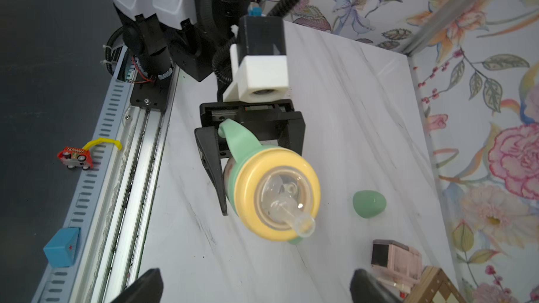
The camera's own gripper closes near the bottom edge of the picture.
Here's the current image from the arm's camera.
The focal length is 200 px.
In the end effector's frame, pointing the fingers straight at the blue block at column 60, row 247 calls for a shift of 0.297 m left and 0.145 m down.
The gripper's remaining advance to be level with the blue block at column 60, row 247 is 0.154 m.
